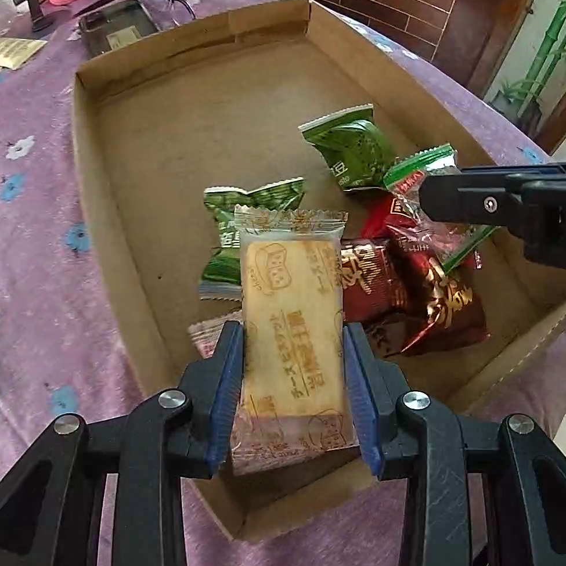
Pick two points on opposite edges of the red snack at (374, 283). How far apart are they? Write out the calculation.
True size: about 3.4 cm
Endpoints: (372, 239), (376, 318)
Size in the image = sqrt((376 - 372)^2 + (318 - 239)^2) = 79 px
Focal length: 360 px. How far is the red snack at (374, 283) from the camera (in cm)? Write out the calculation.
Distance = focal length * true size / size in the image = 360 * 3.4 / 79 = 15.5 cm
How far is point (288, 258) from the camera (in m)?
0.130
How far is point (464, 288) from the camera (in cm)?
15.2
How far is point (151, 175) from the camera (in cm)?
20.7
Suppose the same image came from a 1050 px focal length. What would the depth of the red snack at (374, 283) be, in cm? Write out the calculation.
Distance = focal length * true size / size in the image = 1050 * 3.4 / 79 = 45.2 cm
